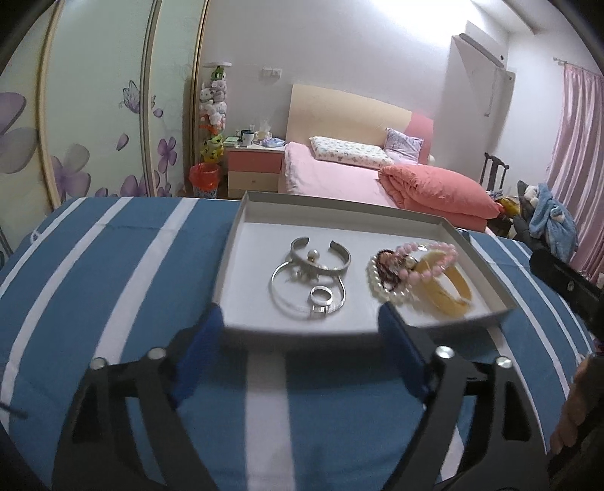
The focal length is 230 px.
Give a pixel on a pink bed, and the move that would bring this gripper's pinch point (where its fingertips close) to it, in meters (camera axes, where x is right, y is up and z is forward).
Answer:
[340, 173], offset (0.259, 0.521, 1.351)

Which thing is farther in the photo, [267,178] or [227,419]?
[267,178]

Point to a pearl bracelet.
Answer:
(393, 291)

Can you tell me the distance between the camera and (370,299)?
0.717 ft

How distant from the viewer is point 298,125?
1.859 meters

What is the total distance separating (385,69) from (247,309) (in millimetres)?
2400

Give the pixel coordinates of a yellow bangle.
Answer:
(447, 298)

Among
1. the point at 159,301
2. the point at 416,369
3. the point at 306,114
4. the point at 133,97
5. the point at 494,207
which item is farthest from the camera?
the point at 306,114

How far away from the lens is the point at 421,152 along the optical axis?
6.606ft

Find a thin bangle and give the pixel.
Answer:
(281,298)

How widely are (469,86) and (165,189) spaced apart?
129.06 inches

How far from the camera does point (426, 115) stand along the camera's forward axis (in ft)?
6.214

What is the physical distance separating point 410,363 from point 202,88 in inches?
82.94

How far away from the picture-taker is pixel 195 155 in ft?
6.219

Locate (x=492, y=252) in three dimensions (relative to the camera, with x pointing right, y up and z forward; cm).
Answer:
(39.1, -1.2, 35.4)

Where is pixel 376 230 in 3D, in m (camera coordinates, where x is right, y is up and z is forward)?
(0.110, 0.023, 0.329)

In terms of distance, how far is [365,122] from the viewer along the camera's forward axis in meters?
1.874

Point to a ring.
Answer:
(322,295)

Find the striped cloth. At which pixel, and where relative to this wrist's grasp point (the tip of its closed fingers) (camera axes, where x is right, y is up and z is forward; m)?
(113, 272), offset (-0.202, 0.007, 0.058)

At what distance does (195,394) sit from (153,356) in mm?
90

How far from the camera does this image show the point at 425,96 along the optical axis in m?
1.771

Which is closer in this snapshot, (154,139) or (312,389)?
(312,389)

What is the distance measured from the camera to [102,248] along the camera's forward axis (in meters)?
0.211
